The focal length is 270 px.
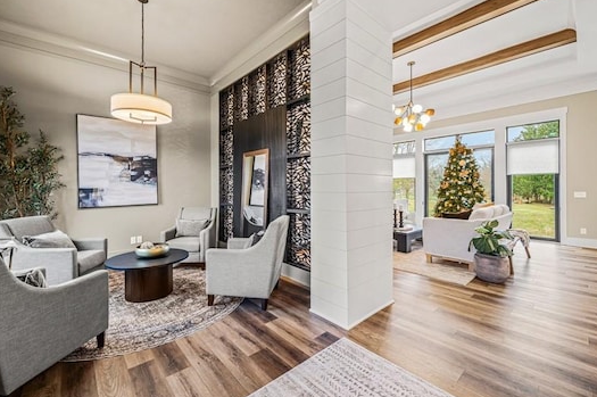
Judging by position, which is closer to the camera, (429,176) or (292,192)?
(292,192)

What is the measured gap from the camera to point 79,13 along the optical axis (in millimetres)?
3218

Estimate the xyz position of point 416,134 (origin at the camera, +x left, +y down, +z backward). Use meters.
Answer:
(-3.14, -1.72, -7.47)

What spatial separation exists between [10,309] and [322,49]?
9.25ft

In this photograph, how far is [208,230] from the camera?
3.77m

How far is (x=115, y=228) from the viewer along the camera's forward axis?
4274mm

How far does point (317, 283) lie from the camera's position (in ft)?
8.62

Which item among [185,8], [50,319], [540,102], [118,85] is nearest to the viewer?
[50,319]

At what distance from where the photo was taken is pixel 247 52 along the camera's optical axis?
4230mm

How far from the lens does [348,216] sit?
7.77 ft

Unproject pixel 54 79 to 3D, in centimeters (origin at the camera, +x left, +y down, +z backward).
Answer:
(355, -173, -373)

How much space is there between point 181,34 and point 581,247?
25.8 feet

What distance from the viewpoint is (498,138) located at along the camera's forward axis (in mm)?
6303

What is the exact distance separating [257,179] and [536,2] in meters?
3.98

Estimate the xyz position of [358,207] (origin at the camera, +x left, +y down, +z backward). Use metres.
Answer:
(-0.52, 0.08, -2.46)

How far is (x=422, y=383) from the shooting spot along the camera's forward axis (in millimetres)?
1732

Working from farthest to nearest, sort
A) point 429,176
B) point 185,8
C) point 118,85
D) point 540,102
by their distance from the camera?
point 429,176, point 540,102, point 118,85, point 185,8

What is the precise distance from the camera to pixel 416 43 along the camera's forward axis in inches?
155

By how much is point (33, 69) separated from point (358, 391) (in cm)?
536

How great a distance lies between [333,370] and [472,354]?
103cm

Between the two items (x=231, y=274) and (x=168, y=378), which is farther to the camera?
(x=231, y=274)

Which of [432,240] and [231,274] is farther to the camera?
[432,240]

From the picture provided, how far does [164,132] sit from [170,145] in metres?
0.24
